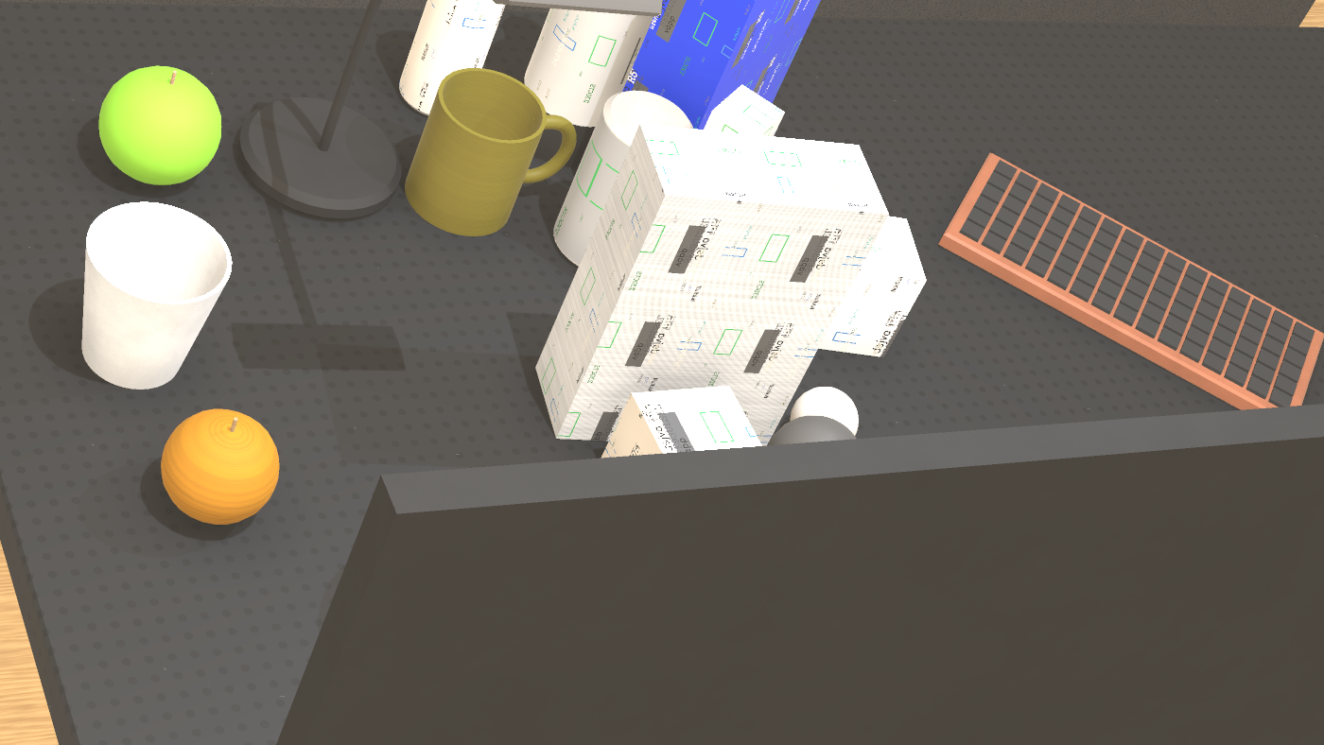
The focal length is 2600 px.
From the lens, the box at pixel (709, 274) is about one hundred sixty-two centimetres away.
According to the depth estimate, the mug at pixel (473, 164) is one hundred seventy-seven centimetres from the camera.
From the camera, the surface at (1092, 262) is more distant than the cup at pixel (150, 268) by thirty-nine centimetres.
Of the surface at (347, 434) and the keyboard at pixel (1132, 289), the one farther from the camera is the keyboard at pixel (1132, 289).
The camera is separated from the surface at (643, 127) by one hundred sixty centimetres.
